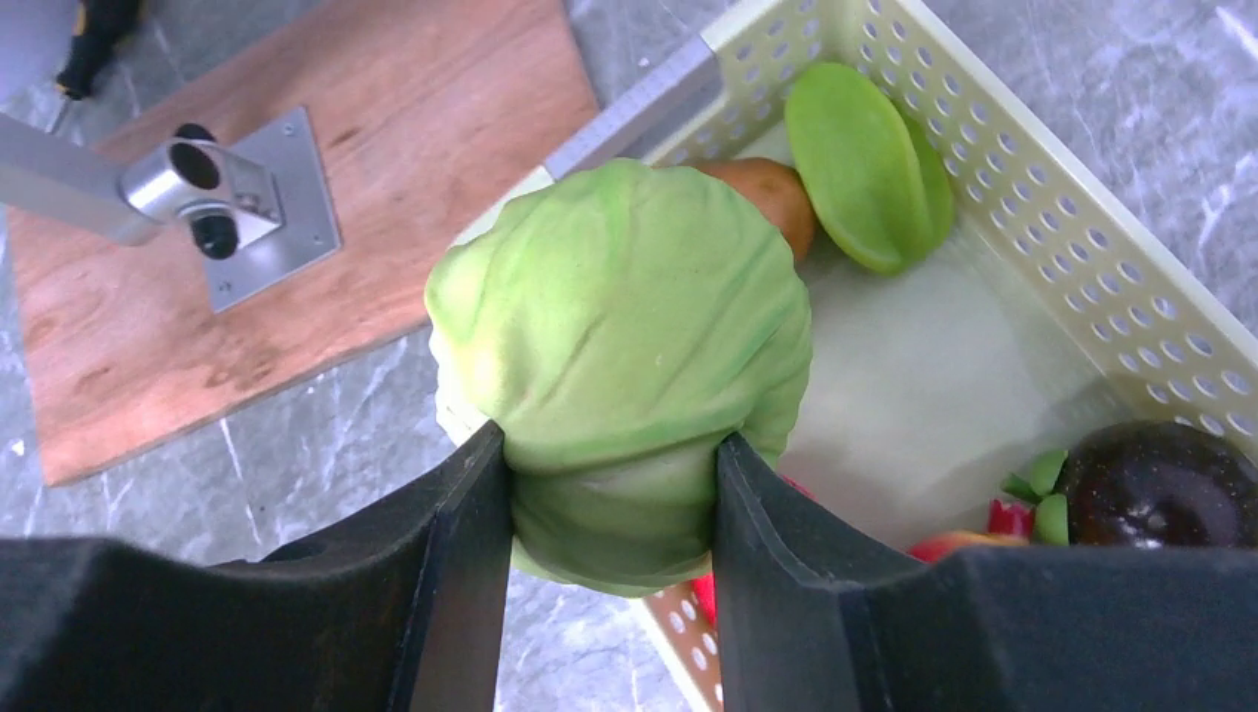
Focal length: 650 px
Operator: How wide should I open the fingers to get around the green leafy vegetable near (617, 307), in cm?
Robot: 6.9 cm
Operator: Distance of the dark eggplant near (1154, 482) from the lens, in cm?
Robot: 21.1 cm
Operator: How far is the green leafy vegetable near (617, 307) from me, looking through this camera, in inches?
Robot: 4.6 in
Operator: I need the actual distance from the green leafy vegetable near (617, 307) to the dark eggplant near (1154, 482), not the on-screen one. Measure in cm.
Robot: 20.5 cm
